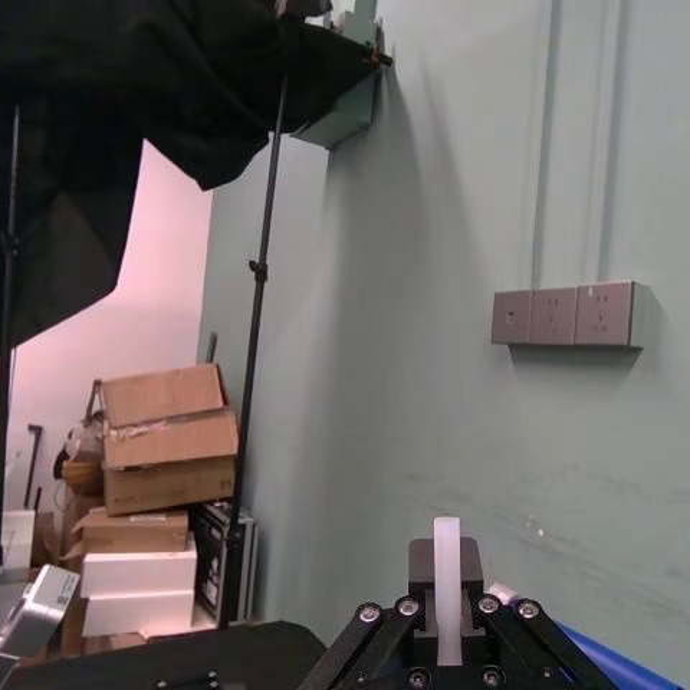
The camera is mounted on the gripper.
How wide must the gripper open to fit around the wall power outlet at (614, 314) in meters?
About 0.084 m
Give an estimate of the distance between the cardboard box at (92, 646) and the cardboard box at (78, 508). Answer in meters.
About 0.568 m
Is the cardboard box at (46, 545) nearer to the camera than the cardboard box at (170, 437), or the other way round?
The cardboard box at (170, 437)
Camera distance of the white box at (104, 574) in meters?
About 1.558 m
